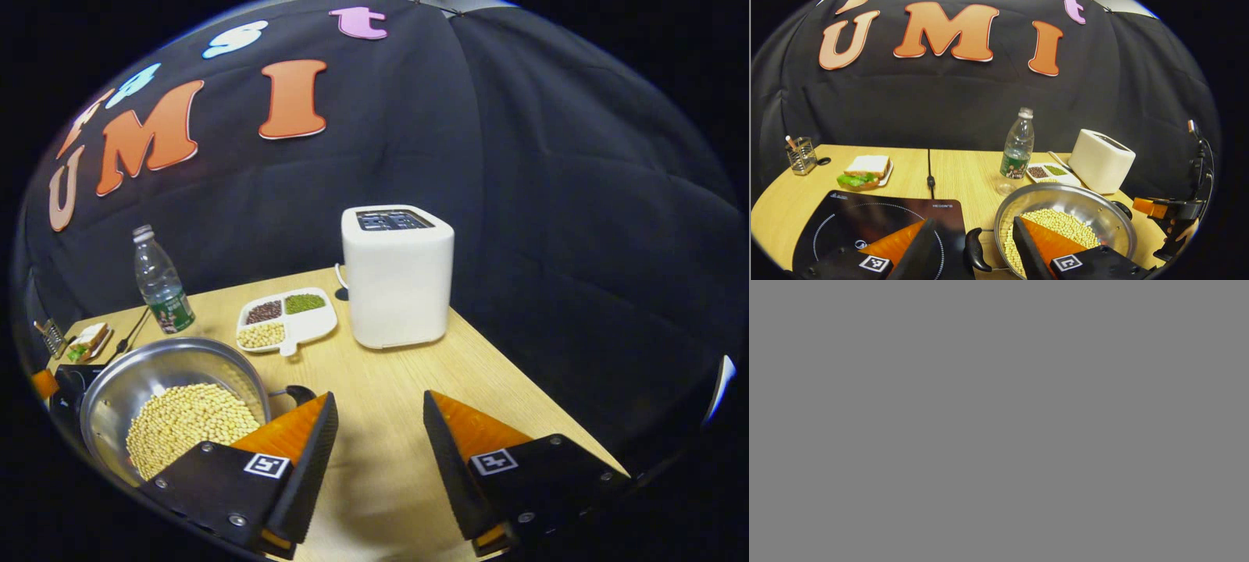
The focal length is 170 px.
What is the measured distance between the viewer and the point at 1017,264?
166 millimetres

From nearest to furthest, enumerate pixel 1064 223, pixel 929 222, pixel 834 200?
pixel 929 222
pixel 834 200
pixel 1064 223

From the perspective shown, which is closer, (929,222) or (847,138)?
(929,222)

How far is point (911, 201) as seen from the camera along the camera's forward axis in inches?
9.14

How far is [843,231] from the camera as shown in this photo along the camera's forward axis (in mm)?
114

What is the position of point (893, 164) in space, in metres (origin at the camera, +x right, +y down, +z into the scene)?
(-0.315, 0.081, 0.416)

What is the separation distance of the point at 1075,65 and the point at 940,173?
0.827m

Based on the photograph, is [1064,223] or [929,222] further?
[1064,223]

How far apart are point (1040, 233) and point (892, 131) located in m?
0.665

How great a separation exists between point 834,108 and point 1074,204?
0.950m

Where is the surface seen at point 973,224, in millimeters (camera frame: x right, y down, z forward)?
(-43, 181, 274)

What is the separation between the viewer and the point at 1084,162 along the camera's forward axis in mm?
490

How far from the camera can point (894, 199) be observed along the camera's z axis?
0.223 metres

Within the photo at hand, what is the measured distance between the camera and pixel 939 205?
0.244m

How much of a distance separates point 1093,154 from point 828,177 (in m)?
0.785

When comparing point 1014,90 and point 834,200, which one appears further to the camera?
point 1014,90

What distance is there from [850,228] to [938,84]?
1.894 feet

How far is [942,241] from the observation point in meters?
0.173

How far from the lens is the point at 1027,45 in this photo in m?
0.597

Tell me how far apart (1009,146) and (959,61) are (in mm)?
438

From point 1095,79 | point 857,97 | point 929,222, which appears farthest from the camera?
point 1095,79

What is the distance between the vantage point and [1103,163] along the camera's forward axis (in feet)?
1.314

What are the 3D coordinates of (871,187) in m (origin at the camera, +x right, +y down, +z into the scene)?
(-0.305, 0.129, 0.297)
